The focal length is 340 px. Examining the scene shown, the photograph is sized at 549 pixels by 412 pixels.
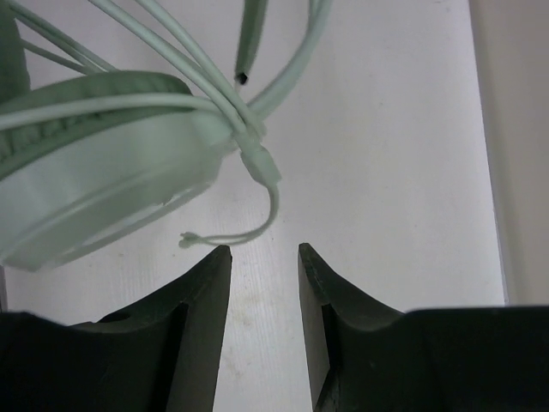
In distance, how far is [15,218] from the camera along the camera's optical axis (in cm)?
10.8

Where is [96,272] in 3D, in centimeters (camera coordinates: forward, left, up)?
(38.6, 20.6, -7.4)

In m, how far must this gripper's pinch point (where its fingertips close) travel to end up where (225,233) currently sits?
0.290

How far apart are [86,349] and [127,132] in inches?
3.42

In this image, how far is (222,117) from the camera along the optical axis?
13.5cm

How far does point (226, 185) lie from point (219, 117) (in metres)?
0.306

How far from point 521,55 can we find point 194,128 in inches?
23.11

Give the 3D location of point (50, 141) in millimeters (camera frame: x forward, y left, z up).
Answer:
(106, 72, 21)

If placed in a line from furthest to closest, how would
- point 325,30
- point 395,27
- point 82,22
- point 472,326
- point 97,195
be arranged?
1. point 395,27
2. point 325,30
3. point 82,22
4. point 97,195
5. point 472,326

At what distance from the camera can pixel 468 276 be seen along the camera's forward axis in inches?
21.42

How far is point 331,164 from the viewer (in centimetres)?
48.1

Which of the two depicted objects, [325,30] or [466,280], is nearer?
[325,30]

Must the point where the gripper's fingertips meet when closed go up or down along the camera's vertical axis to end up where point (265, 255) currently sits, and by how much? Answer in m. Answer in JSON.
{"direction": "down", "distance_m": 0.042}

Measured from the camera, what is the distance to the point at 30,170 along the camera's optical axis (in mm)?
105

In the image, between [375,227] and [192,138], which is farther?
[375,227]

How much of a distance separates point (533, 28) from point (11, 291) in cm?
75.4

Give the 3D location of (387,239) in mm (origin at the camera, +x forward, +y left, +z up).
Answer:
(502, -165, -47)

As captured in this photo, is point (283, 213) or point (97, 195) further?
point (283, 213)

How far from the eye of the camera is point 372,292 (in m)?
0.491

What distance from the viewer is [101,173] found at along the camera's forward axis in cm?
11.2

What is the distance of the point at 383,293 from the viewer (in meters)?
0.496

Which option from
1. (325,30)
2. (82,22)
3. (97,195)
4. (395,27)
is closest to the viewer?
(97,195)

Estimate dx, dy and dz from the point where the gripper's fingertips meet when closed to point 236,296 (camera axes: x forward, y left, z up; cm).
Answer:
(28.4, 4.6, -9.3)

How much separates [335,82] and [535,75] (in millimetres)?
295

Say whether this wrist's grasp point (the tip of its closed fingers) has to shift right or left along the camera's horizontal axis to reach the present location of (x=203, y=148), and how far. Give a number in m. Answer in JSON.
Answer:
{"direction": "left", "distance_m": 0.023}

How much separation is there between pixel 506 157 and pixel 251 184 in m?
0.430

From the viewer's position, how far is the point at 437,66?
545mm
